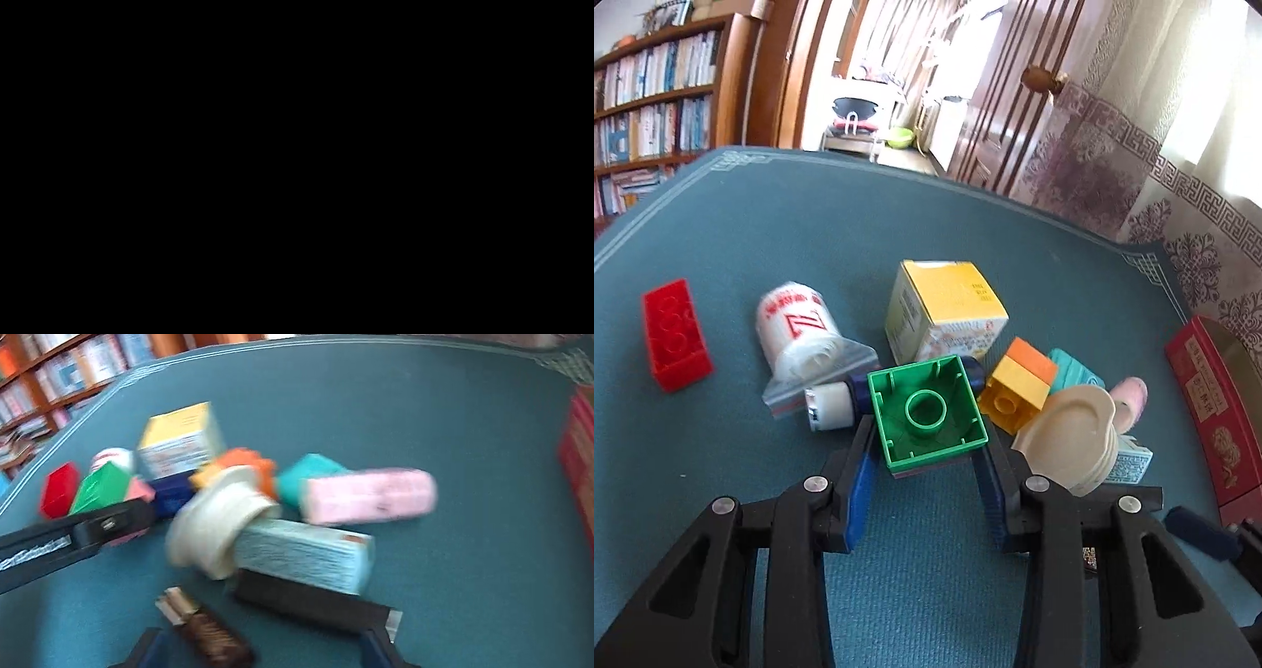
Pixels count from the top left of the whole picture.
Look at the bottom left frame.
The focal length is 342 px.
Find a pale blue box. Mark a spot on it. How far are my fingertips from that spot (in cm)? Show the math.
Where the fingertips would meet: at (267, 638), depth ≈ 12.9 cm
Pale blue box: at (302, 554), depth ≈ 15.5 cm
Ahead = object depth - fingertip depth = 15.5 - 12.9 = 2.6 cm
Right of the fingertips ≈ 1.7 cm
Down from the fingertips ≈ -3.2 cm
Distance = sqrt(ahead^2 + right^2 + down^2) = sqrt(2.6^2 + 1.7^2 + (-3.2)^2) = 4.5 cm
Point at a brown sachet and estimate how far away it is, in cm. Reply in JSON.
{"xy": [210, 635], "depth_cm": 14.8}
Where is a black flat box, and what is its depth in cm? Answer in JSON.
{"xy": [315, 605], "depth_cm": 14.7}
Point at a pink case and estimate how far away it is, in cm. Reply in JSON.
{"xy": [367, 494], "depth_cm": 16.1}
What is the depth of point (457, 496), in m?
0.186
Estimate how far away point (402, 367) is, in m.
0.306
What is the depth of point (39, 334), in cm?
105.8
